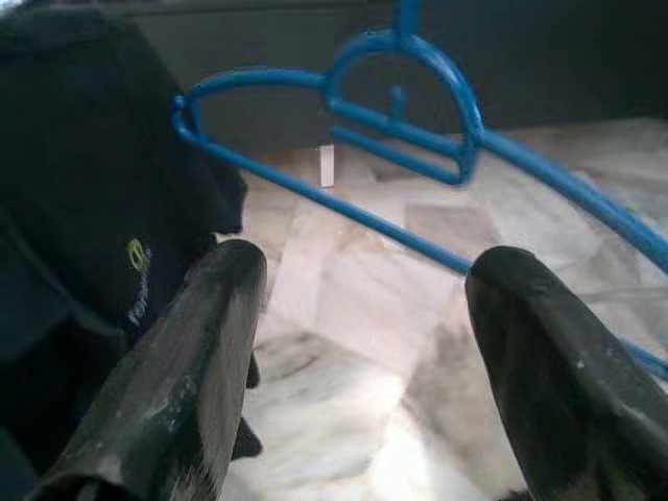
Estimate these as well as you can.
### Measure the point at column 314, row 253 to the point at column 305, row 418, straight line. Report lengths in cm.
42.6

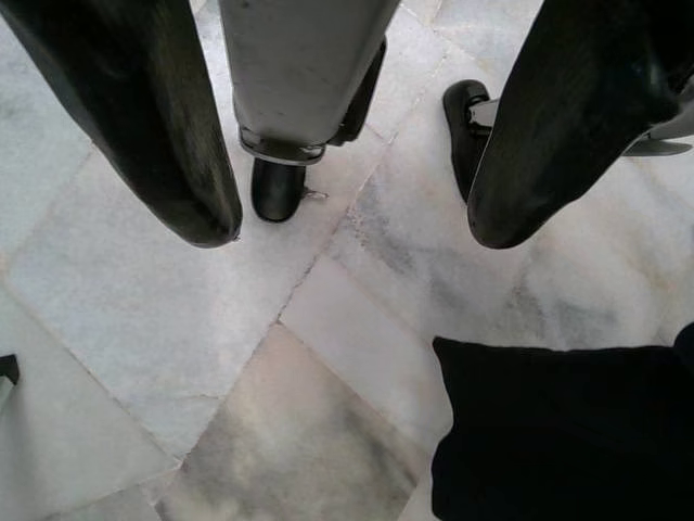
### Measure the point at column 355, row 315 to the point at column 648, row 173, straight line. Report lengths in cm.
56.3

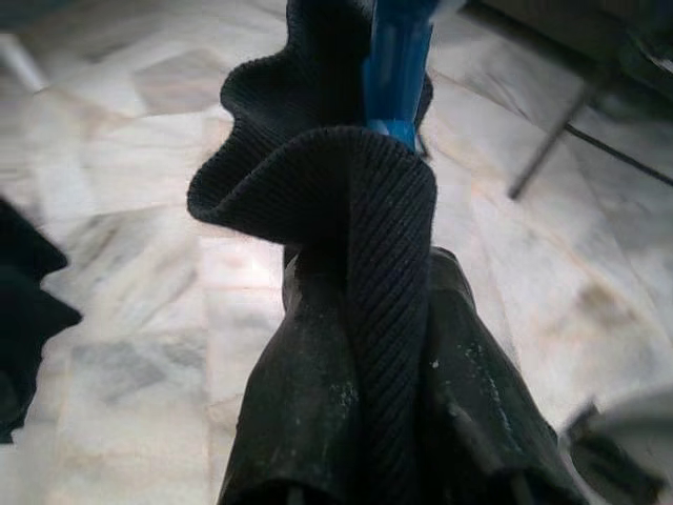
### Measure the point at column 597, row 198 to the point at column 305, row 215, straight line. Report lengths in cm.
114.4

